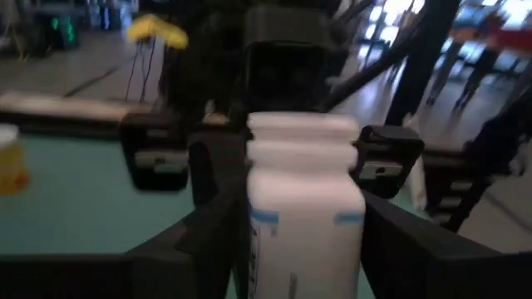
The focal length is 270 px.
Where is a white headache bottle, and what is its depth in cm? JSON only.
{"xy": [307, 208], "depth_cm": 7.4}
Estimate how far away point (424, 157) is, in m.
0.530
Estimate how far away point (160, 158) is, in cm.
16.0
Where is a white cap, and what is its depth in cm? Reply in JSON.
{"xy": [10, 139], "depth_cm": 30.3}
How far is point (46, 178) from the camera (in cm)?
36.5
